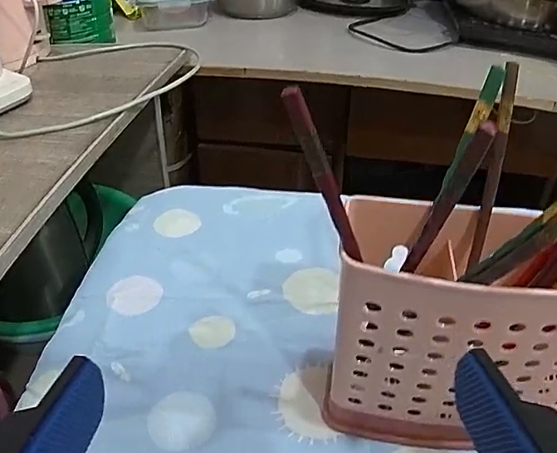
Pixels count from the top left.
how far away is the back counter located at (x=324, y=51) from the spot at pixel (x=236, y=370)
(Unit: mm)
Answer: Roughly 594 millimetres.
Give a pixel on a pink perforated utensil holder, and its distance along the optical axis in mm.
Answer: (x=449, y=342), 248 millimetres
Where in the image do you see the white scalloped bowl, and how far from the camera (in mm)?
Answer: I can't spot any white scalloped bowl.
